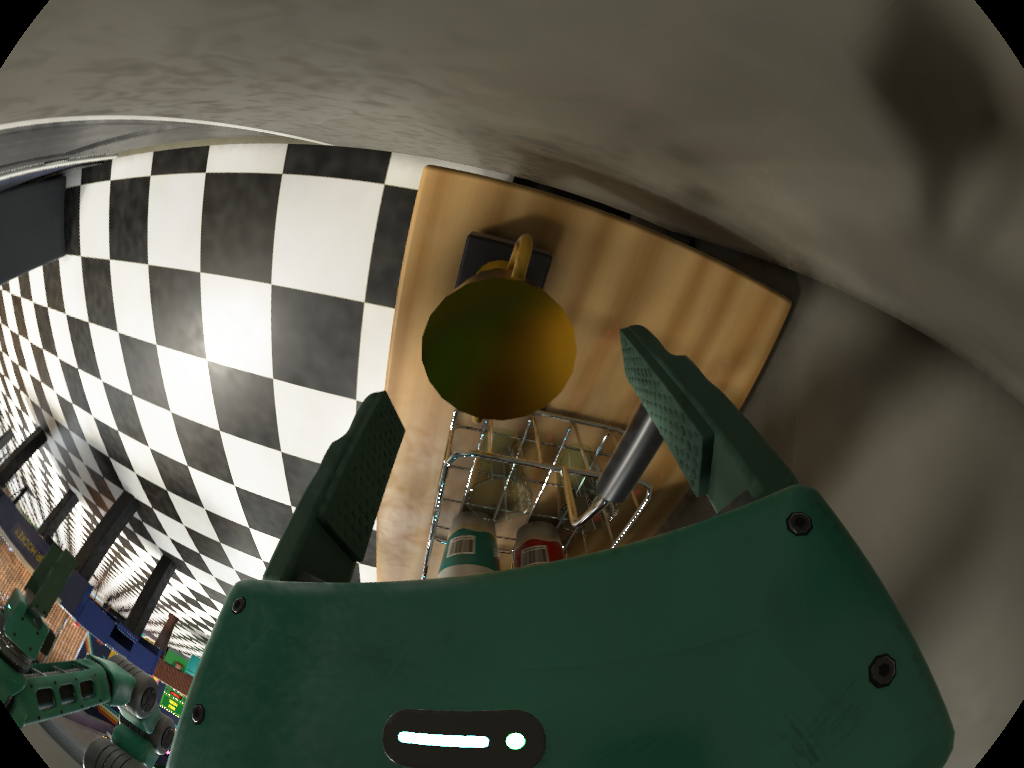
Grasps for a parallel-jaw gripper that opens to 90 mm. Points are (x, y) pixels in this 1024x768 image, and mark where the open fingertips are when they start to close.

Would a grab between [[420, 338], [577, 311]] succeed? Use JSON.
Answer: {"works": true}

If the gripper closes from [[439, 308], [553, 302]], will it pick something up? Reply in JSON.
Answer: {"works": false, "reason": "too_narrow"}

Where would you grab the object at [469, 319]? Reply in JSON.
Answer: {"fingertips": [[415, 331], [583, 333]]}

